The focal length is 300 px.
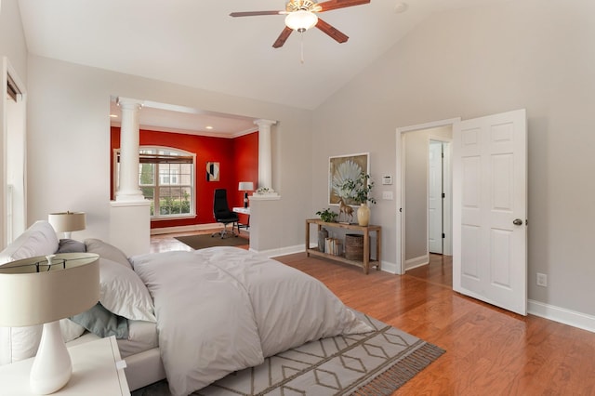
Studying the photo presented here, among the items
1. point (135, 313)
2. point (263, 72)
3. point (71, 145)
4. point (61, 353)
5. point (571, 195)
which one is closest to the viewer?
point (61, 353)

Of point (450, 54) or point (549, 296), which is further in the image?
point (450, 54)

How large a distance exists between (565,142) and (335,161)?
3.08 meters

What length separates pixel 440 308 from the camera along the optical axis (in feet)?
10.2

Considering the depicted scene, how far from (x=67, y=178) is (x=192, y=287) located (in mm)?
2826

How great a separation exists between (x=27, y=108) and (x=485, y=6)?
208 inches

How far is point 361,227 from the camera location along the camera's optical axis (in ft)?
14.2

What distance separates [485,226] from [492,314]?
2.98 ft

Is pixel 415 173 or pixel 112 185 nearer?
pixel 415 173

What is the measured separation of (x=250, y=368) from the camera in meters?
2.02

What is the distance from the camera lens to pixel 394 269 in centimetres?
433

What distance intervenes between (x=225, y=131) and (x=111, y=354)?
7427 mm

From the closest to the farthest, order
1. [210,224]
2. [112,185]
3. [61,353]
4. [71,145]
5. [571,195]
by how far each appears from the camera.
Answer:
[61,353], [571,195], [71,145], [112,185], [210,224]

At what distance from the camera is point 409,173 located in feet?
15.0

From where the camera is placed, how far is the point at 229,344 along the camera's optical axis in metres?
1.79

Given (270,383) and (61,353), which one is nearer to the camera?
(61,353)

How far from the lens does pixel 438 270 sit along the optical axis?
14.6ft

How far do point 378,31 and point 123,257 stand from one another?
4.01 meters

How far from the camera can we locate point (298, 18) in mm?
2359

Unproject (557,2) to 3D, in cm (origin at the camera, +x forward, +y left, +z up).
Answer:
(283, -248, 186)

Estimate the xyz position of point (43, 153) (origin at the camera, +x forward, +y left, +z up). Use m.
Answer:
(3.47, 2.97, 0.52)

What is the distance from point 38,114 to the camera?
3.45m

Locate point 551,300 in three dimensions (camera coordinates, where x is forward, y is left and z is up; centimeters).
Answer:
(290, -248, -100)
